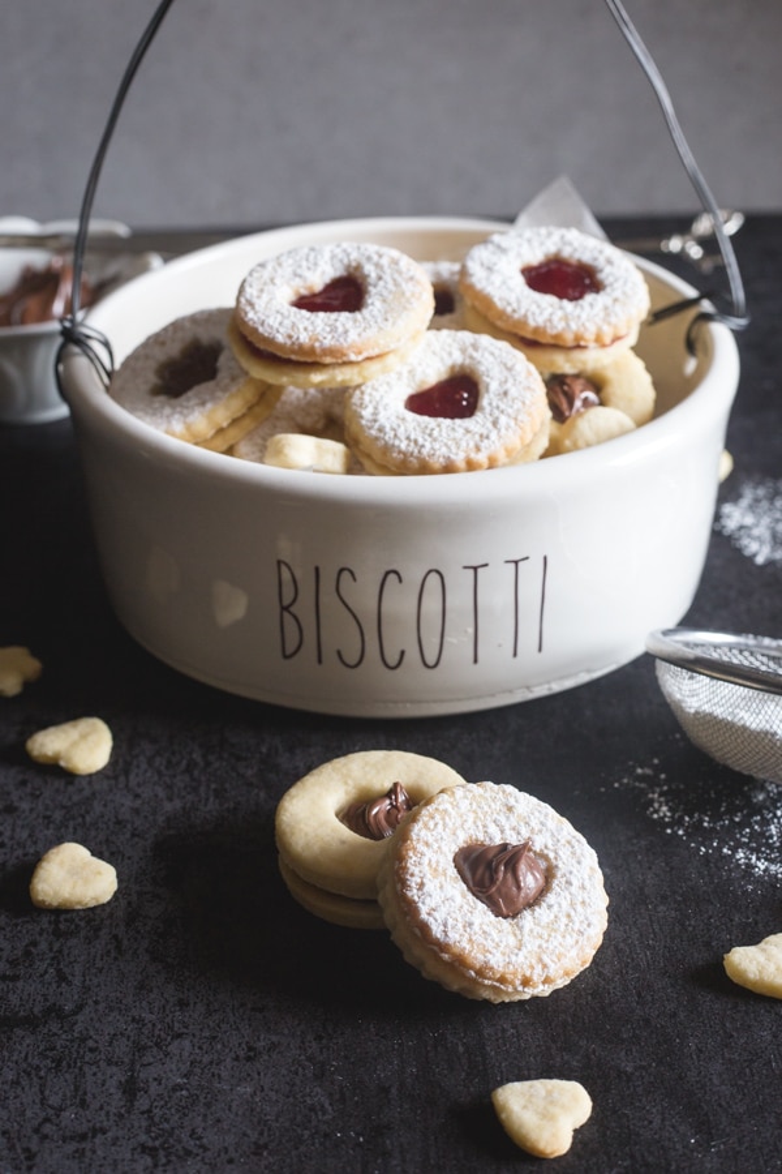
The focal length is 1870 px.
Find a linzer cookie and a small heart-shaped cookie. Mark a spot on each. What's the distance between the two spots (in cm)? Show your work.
Linzer cookie: at (493, 892), depth ~ 45.6 cm
Small heart-shaped cookie: at (542, 1113), depth ~ 43.1 cm
Offset in the image plane ~ 4.8 cm
Depth offset = 45.6 - 43.1 = 2.5 cm
Straight-line distance = sqrt(offset in the image plane**2 + depth offset**2) = sqrt(4.8**2 + 2.5**2) = 5.4 cm
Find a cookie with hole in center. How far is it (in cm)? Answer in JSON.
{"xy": [331, 315], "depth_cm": 52.9}
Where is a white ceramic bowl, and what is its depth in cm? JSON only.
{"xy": [399, 538], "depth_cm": 50.1}
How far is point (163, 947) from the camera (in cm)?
47.4
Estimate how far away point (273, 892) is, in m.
0.488
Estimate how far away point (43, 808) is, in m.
0.517
